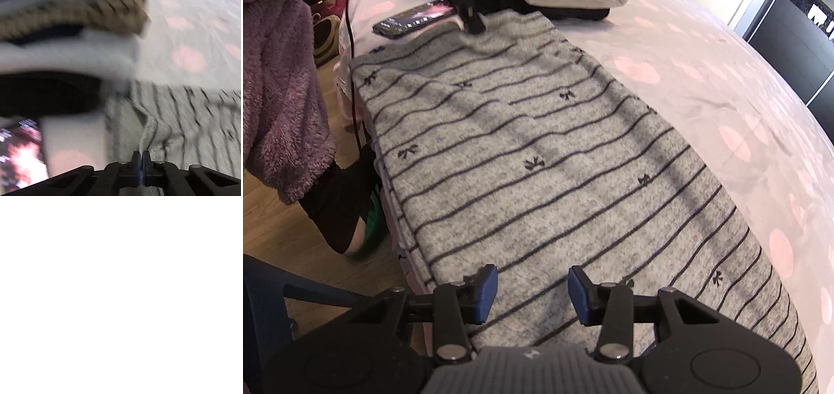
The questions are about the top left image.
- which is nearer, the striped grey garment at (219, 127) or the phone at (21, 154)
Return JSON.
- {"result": "phone"}
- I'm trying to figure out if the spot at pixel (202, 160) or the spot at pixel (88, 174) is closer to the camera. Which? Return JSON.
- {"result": "spot at pixel (88, 174)"}
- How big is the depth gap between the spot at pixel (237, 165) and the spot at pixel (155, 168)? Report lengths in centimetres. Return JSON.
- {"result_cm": 7}
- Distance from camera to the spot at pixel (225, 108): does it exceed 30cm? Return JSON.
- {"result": false}
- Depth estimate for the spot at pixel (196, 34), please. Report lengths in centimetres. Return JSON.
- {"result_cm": 34}
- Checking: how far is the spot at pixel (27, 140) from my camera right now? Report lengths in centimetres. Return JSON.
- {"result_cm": 17}
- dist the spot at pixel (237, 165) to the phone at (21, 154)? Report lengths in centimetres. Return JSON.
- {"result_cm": 27}
